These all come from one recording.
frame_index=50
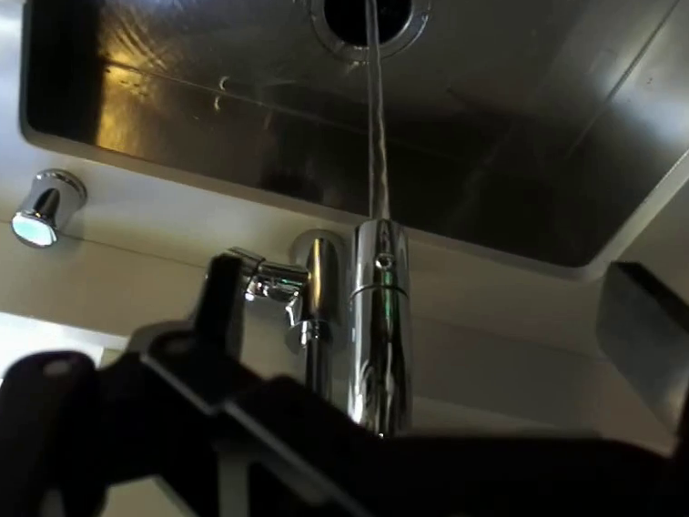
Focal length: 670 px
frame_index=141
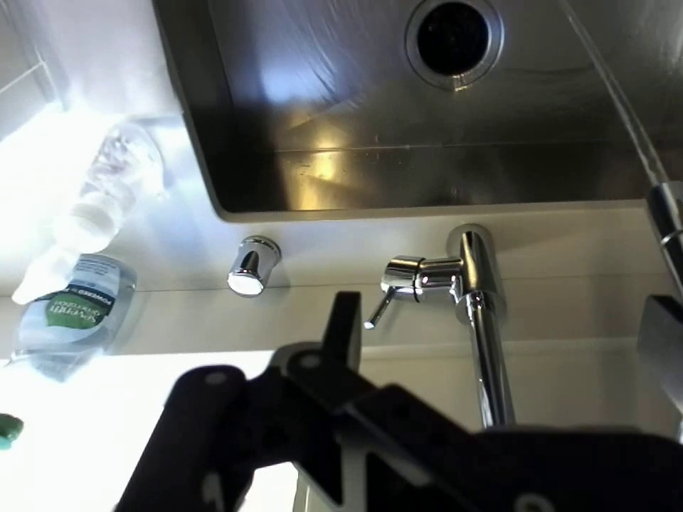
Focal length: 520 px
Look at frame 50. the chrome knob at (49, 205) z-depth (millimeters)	558
